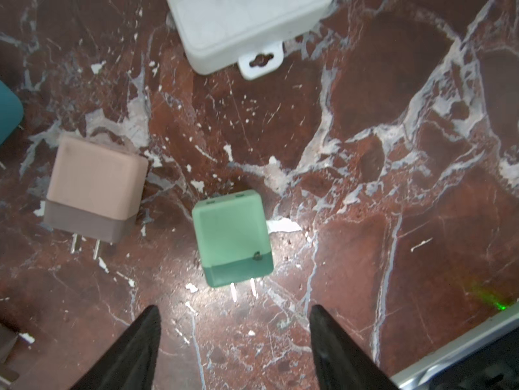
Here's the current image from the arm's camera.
Say how the jaws should travel, in their own frame, to arrive at the mint-green plug at column 233, row 238. In cm, please. Use a full sentence. -> Getting the fingertips onto the mint-green plug at column 233, row 238 requires moving 0.0 cm right, 1.2 cm up and 3.8 cm forward.
Say how the jaws should travel, in their own frame, to arrive at the pink plug at column 95, row 189. In cm, please. Use a full sentence. -> Getting the fingertips onto the pink plug at column 95, row 189 requires moving 7.1 cm left, 3.9 cm up and 4.2 cm forward.
